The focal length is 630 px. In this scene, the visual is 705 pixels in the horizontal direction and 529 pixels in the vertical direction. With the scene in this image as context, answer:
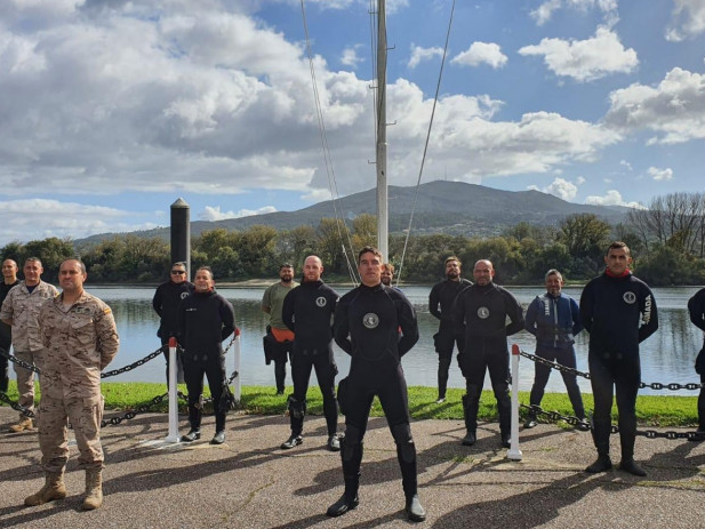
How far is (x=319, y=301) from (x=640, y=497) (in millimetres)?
3319

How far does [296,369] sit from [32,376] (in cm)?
343

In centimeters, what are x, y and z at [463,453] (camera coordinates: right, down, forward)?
(109, 186, 621)

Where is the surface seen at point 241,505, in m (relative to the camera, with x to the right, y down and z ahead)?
(-0.84, 1.83, 4.74)

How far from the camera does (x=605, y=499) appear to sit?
4868mm

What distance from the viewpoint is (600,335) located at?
18.8 ft

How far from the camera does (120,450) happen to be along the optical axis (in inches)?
248

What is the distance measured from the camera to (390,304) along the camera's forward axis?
4.74 metres

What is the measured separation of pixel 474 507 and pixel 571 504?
750 millimetres

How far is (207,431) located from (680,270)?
159 ft

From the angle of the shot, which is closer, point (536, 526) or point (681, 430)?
point (536, 526)

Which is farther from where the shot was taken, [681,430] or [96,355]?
[681,430]

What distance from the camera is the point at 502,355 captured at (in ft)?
21.8

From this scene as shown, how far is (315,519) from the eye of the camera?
4437 mm

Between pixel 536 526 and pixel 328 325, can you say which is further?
pixel 328 325

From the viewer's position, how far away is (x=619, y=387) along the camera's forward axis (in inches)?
225

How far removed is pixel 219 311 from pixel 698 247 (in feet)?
222

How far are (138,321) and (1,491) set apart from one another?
25.1 metres

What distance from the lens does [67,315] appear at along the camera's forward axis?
4.70m

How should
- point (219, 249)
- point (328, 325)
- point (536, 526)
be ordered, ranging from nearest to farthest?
point (536, 526) → point (328, 325) → point (219, 249)

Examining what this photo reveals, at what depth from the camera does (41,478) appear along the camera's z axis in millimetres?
5392

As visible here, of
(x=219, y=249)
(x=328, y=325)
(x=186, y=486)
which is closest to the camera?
(x=186, y=486)

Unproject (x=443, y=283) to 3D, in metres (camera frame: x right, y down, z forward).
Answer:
(1.27, 0.27, 8.75)
